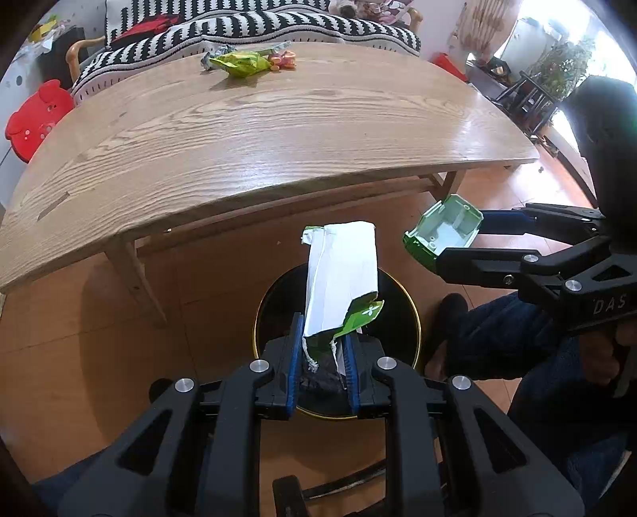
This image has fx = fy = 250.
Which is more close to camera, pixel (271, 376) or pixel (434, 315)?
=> Pixel (271, 376)
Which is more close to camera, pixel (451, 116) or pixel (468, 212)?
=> Pixel (468, 212)
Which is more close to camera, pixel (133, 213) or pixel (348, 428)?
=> Pixel (133, 213)
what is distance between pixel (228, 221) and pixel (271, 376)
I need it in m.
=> 0.379 meters
